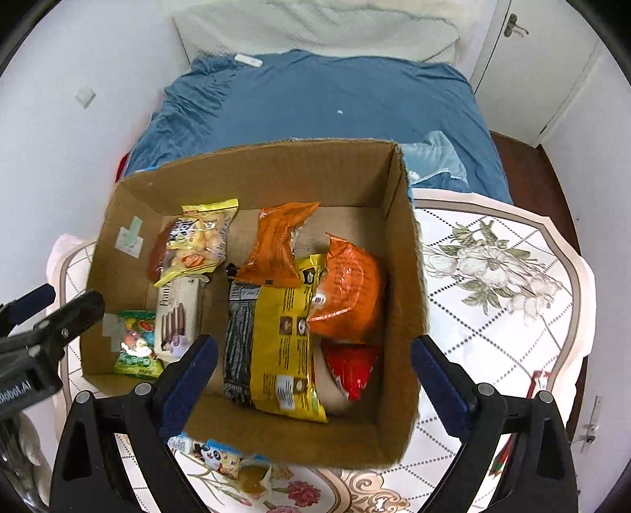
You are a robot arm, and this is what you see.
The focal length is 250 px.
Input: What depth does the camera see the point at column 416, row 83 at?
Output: around 83.7 cm
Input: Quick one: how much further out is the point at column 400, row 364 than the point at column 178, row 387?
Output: around 10.5 cm
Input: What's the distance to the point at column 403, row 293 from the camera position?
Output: around 18.5 cm
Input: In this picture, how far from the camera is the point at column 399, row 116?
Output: around 77.4 cm
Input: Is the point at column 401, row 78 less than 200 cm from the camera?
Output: yes
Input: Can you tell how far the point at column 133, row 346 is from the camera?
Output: around 22.7 cm
